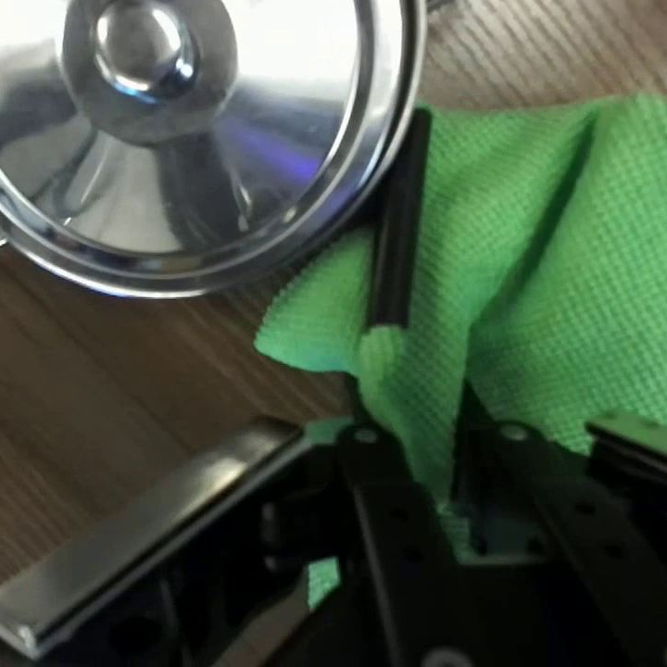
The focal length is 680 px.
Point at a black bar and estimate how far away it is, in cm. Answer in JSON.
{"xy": [396, 231], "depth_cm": 13.8}
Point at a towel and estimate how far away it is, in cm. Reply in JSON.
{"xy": [629, 277], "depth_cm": 14.5}
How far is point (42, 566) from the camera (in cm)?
9.2
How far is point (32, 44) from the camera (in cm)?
13.3
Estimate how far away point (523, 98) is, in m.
0.164
